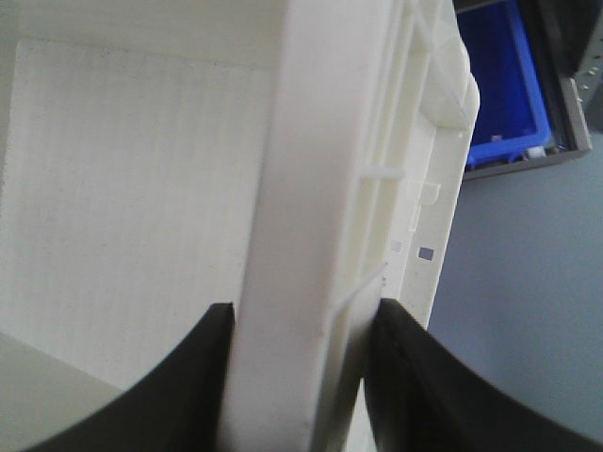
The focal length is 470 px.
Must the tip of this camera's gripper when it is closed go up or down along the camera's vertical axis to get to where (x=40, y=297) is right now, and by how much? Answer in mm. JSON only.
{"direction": "down", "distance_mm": 38}

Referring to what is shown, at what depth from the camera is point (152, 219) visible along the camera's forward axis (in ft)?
1.138

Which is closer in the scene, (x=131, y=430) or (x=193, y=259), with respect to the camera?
(x=131, y=430)

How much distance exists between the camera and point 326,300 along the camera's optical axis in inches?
3.01

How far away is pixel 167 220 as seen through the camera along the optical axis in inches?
13.47

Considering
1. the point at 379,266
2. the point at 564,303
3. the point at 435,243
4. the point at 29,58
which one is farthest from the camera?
the point at 564,303

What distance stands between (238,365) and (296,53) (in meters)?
0.063

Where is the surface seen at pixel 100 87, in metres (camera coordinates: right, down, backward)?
(-0.150, -0.092, -0.351)

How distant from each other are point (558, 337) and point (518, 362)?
0.416 feet

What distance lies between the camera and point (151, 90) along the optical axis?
0.337 metres

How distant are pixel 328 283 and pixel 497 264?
3.836 feet

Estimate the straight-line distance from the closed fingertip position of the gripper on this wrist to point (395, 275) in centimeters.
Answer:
15.0

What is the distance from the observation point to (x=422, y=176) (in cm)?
26.3

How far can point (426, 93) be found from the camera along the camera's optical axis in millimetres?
190

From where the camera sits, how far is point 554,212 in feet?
3.607

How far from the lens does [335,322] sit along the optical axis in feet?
0.269

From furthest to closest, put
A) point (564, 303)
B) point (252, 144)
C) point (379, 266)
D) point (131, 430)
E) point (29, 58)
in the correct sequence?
point (564, 303), point (29, 58), point (252, 144), point (379, 266), point (131, 430)

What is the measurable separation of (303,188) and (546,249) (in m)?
1.194

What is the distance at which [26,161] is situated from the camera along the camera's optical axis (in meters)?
0.381

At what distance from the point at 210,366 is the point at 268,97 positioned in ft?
0.785

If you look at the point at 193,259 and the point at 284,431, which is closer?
the point at 284,431

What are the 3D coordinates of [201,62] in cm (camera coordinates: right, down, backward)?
(-7.0, -10.3, -32.5)

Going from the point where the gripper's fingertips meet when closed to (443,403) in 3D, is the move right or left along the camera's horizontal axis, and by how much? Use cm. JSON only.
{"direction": "right", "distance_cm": 2.2}

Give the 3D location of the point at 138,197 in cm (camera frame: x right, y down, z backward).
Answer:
(-12.2, -1.0, -35.0)

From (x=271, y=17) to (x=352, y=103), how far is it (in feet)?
0.557

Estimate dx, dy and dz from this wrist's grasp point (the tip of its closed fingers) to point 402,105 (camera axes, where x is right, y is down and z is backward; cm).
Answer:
(2.8, -5.9, -0.8)
